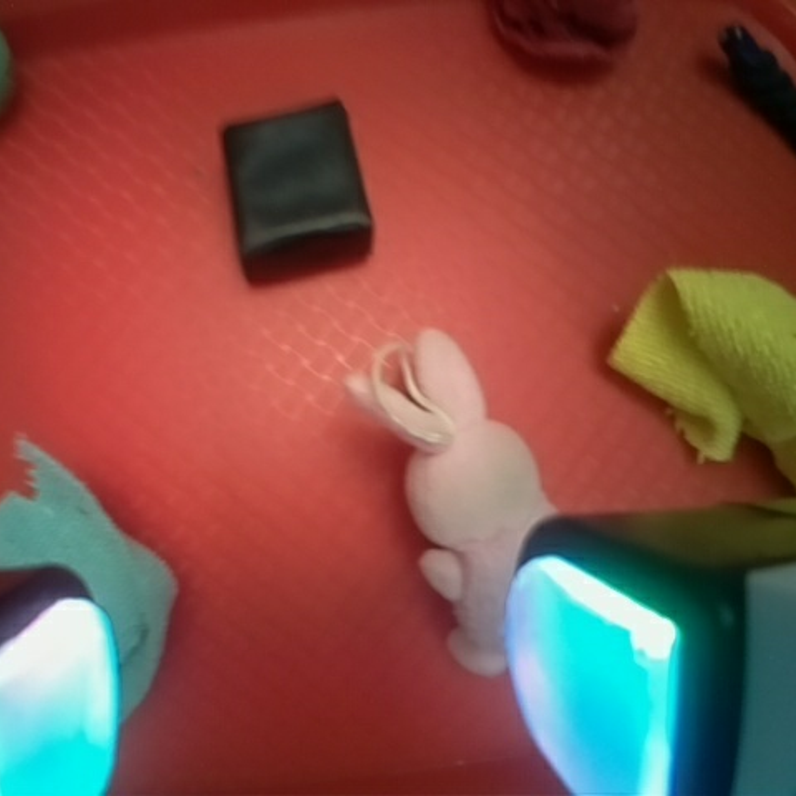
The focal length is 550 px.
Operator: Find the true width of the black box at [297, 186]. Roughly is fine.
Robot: 4 cm
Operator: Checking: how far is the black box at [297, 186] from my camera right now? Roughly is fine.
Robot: 17 cm
